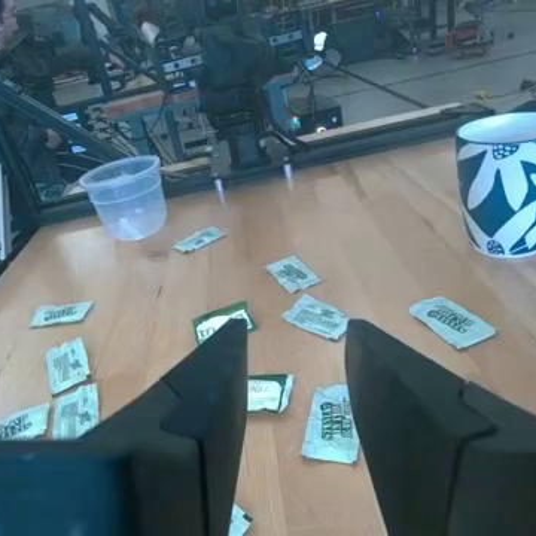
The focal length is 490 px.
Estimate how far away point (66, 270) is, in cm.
59.8
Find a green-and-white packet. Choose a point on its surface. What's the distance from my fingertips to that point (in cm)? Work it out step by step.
Where the fingertips would meet: at (300, 348), depth: about 10.9 cm
Green-and-white packet: at (448, 319), depth: about 36.4 cm
Forward = object depth - fingertip depth = 36.4 - 10.9 = 25.5 cm
Right of the fingertips: about 13.7 cm
Down from the fingertips: about 2.2 cm
Distance = sqrt(forward^2 + right^2 + down^2) = sqrt(25.5^2 + 13.7^2 + 2.2^2) = 29.0 cm
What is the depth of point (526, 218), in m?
0.393
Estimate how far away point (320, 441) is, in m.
0.291
